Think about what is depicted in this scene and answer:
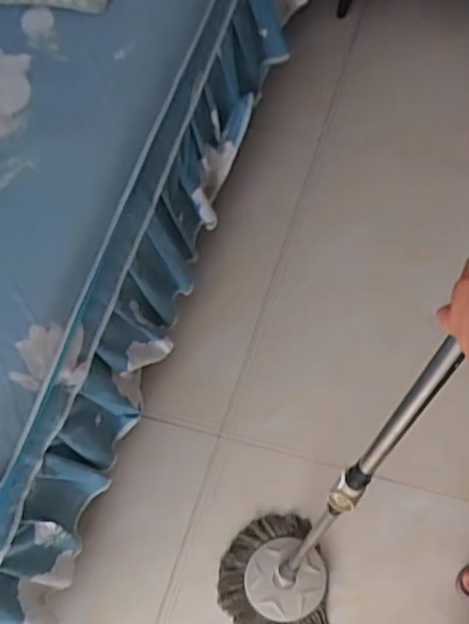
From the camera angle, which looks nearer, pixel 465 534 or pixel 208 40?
pixel 465 534

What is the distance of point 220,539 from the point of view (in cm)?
116.7

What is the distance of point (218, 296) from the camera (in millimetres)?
1366

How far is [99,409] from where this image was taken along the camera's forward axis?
111.4cm

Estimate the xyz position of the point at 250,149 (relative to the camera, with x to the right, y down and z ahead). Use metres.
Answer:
(0.046, -0.334, 1.516)

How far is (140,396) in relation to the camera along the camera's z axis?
122.1cm

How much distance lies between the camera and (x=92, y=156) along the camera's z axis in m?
1.115

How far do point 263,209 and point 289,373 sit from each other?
0.365 metres

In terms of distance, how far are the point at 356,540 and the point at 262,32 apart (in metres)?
1.051

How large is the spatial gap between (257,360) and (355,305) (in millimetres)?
258

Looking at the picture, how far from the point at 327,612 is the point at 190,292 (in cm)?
67.9

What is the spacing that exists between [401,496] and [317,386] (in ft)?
1.131

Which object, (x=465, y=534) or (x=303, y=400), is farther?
(x=303, y=400)

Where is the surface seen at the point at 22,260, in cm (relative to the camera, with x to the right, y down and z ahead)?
(-29.8, -6.1, 99.9)

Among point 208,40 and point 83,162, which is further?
point 208,40

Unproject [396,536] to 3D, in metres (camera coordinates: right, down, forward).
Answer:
(0.311, 0.428, 1.133)

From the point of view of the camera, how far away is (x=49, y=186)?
41.67 inches

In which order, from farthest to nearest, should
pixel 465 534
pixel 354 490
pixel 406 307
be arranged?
pixel 406 307
pixel 465 534
pixel 354 490

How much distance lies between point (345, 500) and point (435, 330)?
75.5 cm

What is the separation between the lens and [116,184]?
1124mm

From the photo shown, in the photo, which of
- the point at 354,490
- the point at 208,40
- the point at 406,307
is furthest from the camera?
the point at 406,307

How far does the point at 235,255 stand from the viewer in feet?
4.601

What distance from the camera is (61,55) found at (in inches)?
46.93
